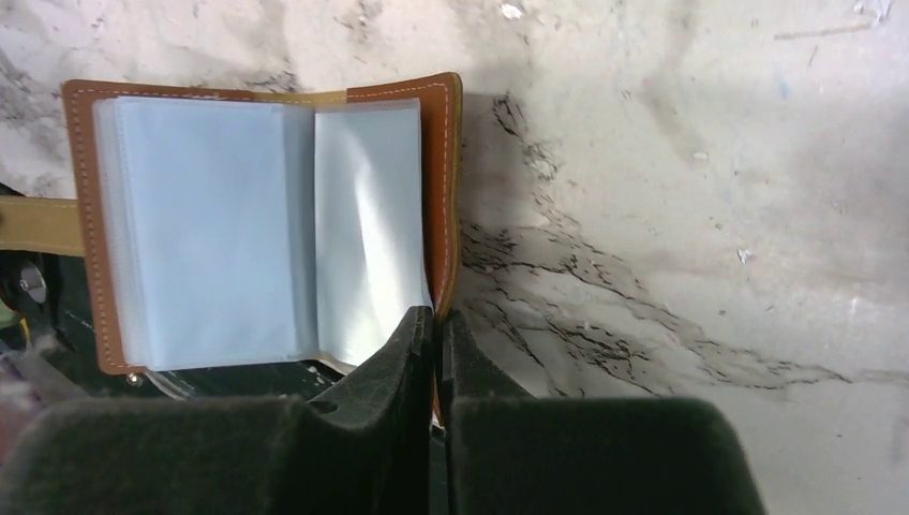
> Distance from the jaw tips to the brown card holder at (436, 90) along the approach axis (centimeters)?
4.0 cm
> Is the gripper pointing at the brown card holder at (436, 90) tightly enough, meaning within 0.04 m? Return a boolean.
False
